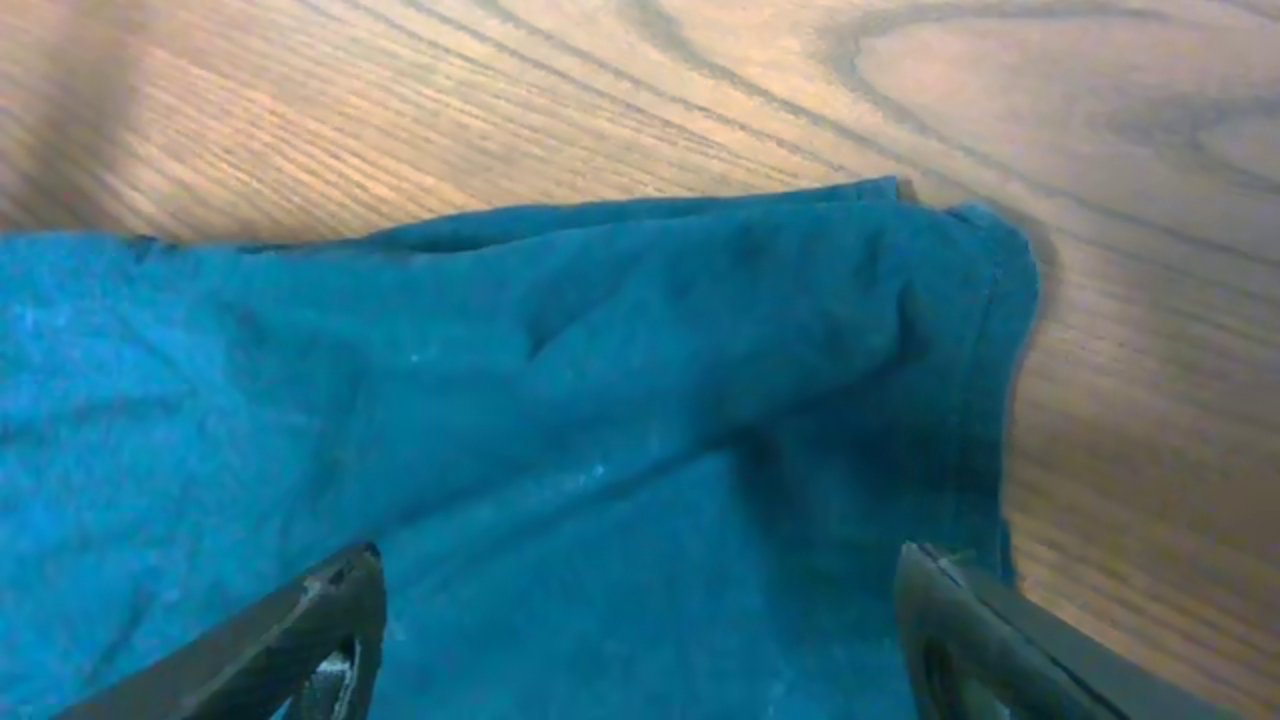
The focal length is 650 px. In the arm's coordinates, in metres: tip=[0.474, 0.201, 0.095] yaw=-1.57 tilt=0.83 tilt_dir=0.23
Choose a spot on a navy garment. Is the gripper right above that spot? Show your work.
Navy garment: at (637, 407)
Where the gripper would land: (715, 603)
Offset right in the picture ≈ -0.022 m
Offset up in the picture ≈ 0.058 m
Picture right, in the arm's axes = (cos(yaw), sin(yaw)) = (cos(-1.57), sin(-1.57)) = (0.001, -1.000)
Picture up, in the arm's axes = (-sin(yaw), cos(yaw)) = (1.000, 0.001)
Move = offset right × picture right + offset up × picture up = -0.022 × (0.001, -1.000) + 0.058 × (1.000, 0.001) = (0.058, 0.022) m
New position = tip + move = (0.474, 0.201) + (0.058, 0.022) = (0.532, 0.223) m
Distance to move = √(0.058² + 0.022²) = 0.062 m
Lined up (within 0.02 m)? 0.062 ≥ 0.02, so no
